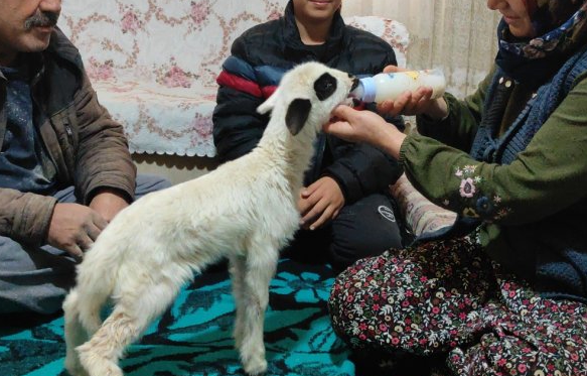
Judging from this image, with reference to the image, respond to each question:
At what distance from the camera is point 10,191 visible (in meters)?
2.14

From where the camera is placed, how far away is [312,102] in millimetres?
1932

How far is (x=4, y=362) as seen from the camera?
81.8 inches

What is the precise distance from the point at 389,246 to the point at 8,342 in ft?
4.54

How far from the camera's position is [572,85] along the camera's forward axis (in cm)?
164

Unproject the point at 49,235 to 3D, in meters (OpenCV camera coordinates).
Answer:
(-0.71, 0.14, 2.08)

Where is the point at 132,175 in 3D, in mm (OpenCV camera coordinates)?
(-563, -43, 2497)

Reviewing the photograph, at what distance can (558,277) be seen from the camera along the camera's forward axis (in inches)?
67.8

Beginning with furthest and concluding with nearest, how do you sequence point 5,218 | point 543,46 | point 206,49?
point 206,49, point 5,218, point 543,46

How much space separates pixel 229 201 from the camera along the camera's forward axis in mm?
1836

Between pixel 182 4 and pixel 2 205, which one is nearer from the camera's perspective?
pixel 2 205

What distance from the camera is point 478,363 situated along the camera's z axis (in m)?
1.68

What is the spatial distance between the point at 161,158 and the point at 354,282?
1618 mm

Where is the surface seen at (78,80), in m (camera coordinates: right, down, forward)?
(-0.77, -0.38, 2.52)

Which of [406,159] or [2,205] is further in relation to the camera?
[2,205]

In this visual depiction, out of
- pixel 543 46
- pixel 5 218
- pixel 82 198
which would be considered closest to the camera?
pixel 543 46

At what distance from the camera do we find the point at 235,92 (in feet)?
9.69

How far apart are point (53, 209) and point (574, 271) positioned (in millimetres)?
1410

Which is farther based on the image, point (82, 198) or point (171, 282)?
point (82, 198)

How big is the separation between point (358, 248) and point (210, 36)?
1677 mm

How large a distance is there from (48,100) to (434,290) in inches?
56.1

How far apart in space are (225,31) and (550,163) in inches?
102

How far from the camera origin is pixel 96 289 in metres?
1.72
